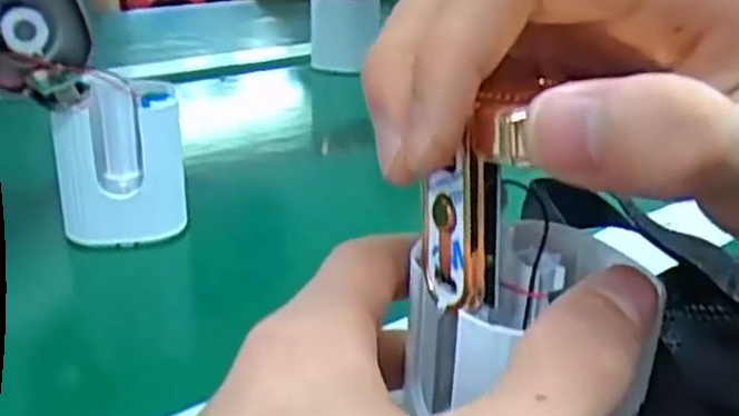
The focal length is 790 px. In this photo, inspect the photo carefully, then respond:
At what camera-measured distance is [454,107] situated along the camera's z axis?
0.505ft

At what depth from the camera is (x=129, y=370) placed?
404mm

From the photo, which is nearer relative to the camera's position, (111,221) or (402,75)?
(402,75)

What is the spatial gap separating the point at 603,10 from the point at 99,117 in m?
0.254

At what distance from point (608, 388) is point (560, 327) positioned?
14 millimetres

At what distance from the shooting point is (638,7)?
6.15 inches

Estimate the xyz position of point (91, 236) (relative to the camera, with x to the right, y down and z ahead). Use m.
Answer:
(-0.123, 0.013, 0.348)

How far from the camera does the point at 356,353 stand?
14.9 cm

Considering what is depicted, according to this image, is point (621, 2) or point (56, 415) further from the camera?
point (56, 415)

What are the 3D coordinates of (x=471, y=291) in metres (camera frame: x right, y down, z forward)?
(0.022, 0.018, 0.173)

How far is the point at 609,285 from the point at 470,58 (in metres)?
0.056

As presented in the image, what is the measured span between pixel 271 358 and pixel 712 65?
0.344 feet

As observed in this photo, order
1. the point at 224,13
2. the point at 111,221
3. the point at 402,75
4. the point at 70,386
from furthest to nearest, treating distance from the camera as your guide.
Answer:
the point at 224,13 > the point at 70,386 > the point at 111,221 > the point at 402,75

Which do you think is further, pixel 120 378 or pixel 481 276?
pixel 120 378

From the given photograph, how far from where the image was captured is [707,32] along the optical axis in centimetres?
15.6

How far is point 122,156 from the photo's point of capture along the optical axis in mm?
359

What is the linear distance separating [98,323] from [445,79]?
11.53 inches

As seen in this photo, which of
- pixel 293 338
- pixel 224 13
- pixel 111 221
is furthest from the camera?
pixel 224 13

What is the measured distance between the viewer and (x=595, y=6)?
0.513 ft

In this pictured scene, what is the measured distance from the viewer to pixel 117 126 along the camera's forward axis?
0.353 m

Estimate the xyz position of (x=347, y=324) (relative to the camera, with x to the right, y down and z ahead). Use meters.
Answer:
(-0.004, 0.023, 0.155)

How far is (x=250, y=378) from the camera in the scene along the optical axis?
140 mm

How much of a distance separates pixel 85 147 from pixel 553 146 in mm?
251
